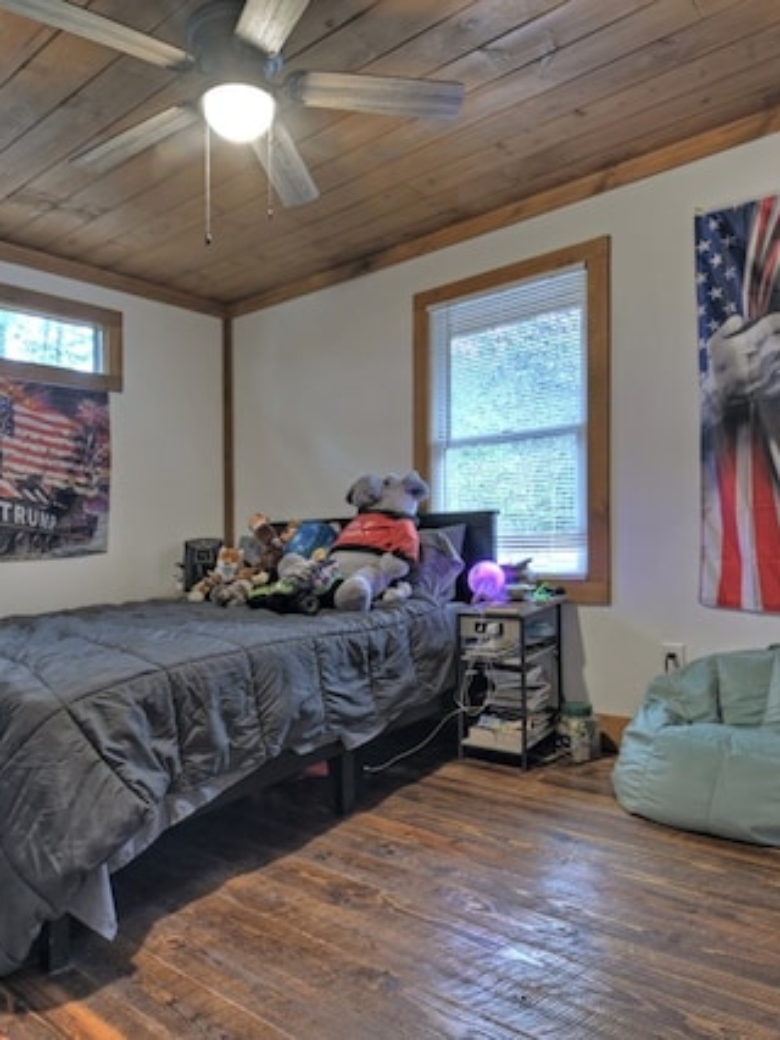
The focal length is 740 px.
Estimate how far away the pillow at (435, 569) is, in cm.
335.3
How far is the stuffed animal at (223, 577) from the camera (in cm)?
350.9
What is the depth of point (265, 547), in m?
3.623
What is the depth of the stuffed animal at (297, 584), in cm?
302.7
